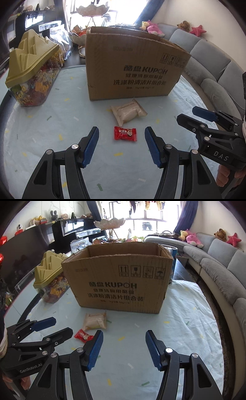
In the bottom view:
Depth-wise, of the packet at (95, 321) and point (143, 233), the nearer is the packet at (95, 321).
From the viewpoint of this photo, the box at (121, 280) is 6.9 inches away.
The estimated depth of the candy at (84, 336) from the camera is 7.5 inches.
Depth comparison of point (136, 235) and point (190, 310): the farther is point (136, 235).
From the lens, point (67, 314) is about 9.9 inches away.
